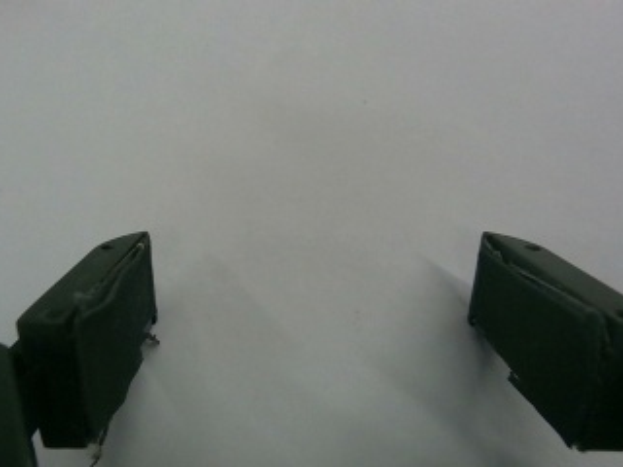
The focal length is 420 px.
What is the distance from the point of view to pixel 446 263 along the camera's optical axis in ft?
0.377

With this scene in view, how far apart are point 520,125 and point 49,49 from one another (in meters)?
0.166

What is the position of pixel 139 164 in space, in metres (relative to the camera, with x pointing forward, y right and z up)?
(0.124, -0.052, 0.021)

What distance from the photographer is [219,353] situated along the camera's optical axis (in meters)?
0.099

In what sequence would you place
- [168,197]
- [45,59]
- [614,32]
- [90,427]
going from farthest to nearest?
[614,32] > [45,59] > [168,197] > [90,427]

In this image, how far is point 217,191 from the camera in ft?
0.397

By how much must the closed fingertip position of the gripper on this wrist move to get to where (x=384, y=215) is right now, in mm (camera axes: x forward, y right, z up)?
(8, 21, 12)

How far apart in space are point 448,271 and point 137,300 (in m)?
0.078

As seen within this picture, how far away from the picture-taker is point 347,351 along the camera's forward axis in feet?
0.333

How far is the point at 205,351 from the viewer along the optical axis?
0.325 ft

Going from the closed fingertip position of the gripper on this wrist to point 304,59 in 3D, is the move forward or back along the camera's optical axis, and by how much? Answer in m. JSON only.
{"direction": "forward", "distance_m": 0.039}

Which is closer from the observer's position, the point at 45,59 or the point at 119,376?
the point at 119,376

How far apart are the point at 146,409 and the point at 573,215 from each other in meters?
0.124

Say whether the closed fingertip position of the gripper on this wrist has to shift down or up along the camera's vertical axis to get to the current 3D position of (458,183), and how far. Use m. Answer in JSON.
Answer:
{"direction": "up", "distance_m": 0.021}

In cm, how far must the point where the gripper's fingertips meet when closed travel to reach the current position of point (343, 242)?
1.0

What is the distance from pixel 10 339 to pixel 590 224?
155 millimetres

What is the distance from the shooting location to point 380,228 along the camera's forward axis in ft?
0.389

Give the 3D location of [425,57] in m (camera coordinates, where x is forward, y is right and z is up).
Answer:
(0.156, 0.041, 0.064)

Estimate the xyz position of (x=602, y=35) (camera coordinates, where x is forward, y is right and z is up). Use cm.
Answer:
(16.9, 11.0, 7.5)

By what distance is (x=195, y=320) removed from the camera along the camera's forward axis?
10.3cm

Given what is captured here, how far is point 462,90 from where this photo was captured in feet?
0.487

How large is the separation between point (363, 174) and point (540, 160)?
5.5 centimetres

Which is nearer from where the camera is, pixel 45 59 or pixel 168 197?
pixel 168 197

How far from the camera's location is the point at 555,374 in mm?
68

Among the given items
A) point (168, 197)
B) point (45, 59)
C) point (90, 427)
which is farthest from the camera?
point (45, 59)

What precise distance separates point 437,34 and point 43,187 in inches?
5.81

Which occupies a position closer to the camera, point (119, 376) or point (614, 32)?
point (119, 376)
